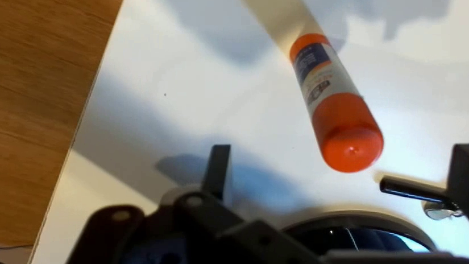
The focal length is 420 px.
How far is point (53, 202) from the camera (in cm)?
32.5
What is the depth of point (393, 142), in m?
0.313
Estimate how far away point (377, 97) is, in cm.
29.2
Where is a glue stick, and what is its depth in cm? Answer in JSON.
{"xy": [348, 135], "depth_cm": 16.4}
